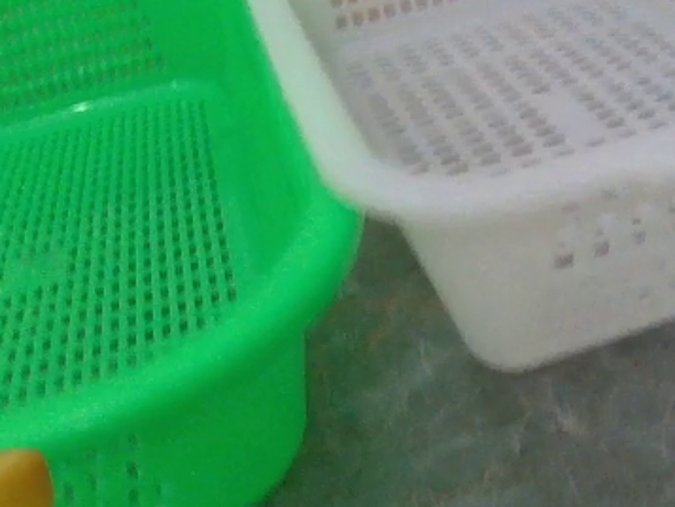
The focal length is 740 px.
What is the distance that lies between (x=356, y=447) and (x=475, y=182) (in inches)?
4.55

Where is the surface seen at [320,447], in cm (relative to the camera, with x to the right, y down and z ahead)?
(-0.5, 6.1, 24.0)

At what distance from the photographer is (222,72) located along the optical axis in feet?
1.403

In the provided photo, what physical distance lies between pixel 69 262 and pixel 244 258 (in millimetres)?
84

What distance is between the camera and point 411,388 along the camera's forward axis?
250 millimetres

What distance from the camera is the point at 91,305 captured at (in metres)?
0.308

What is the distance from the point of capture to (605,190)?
15.1 cm

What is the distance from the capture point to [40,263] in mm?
338

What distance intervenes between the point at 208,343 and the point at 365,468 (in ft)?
0.341

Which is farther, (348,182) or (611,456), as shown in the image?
(611,456)

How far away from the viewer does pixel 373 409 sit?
24.7 centimetres

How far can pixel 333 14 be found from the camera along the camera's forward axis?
0.442 m

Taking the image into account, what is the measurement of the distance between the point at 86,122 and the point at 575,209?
0.353 m

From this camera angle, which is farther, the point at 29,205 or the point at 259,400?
the point at 29,205

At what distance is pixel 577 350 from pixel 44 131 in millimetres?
338

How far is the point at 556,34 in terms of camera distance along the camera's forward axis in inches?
16.28

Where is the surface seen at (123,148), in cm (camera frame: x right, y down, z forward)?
(-11.5, -5.7, 40.7)

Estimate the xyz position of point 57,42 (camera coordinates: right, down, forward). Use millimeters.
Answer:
(-163, -124, 438)

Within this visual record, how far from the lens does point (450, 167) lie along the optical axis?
333 mm

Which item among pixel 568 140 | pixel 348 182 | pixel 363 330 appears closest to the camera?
pixel 348 182

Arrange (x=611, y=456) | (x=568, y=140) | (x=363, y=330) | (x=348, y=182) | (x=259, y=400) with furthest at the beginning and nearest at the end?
1. (x=568, y=140)
2. (x=363, y=330)
3. (x=611, y=456)
4. (x=259, y=400)
5. (x=348, y=182)

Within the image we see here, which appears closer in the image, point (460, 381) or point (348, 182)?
point (348, 182)

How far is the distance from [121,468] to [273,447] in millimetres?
48
